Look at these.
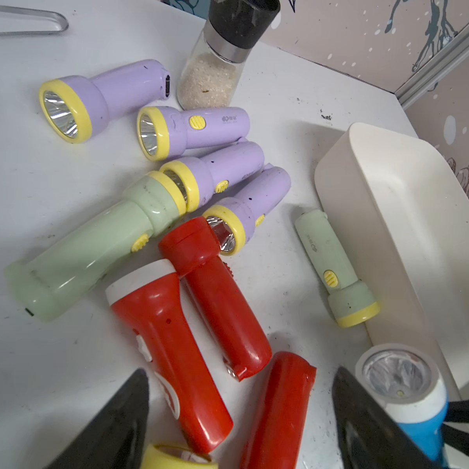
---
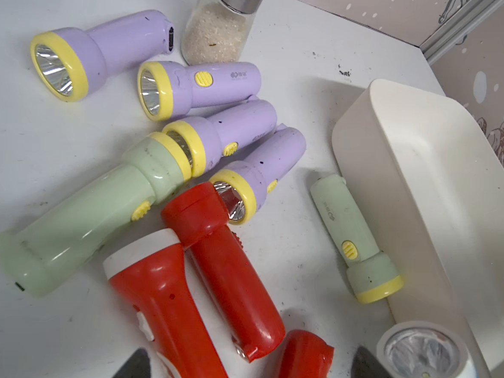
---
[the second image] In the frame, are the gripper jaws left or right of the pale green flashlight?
left
